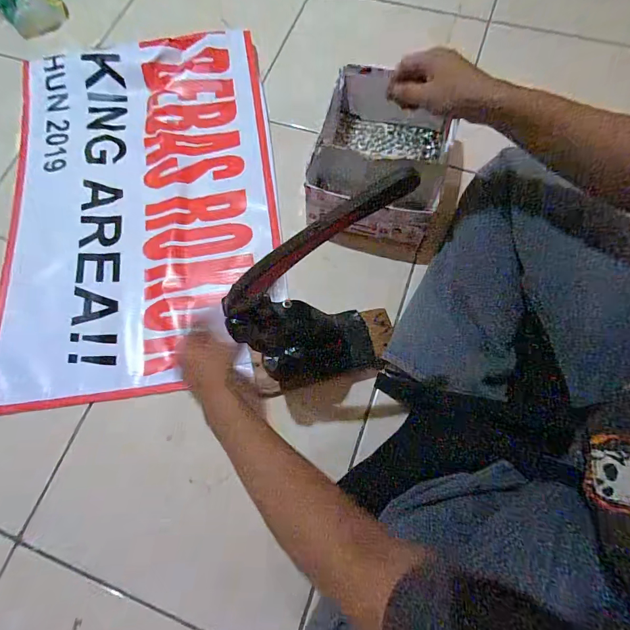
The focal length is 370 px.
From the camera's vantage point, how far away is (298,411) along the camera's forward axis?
544mm

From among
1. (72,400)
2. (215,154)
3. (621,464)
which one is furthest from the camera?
(215,154)

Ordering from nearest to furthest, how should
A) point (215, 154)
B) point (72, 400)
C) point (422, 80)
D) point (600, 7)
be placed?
point (422, 80)
point (72, 400)
point (215, 154)
point (600, 7)

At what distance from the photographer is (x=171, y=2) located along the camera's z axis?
1009 mm

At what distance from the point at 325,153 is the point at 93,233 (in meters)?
0.44

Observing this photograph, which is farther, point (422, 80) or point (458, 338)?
point (458, 338)

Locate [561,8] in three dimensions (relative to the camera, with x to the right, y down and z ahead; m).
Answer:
(0.624, -0.775, 0.971)

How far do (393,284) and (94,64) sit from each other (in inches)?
30.41

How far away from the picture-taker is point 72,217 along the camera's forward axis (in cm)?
67.3

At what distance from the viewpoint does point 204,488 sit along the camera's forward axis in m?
0.51

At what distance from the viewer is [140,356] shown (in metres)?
0.58

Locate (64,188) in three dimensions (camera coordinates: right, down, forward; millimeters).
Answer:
(-485, -245, 706)

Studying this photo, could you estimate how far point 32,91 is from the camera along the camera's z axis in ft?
2.50

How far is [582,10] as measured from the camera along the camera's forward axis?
38.26 inches

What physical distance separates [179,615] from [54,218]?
681 millimetres

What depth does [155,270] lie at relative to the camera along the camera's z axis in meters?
0.63

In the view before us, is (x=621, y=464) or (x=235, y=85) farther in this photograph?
(x=235, y=85)

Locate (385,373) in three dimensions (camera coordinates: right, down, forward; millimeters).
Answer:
(108, 89, 564)

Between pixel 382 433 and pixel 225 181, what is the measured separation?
52.6 centimetres

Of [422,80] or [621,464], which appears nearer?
[621,464]

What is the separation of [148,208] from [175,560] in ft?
1.89

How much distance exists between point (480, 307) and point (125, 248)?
1.964 feet

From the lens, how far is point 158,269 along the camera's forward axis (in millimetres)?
629
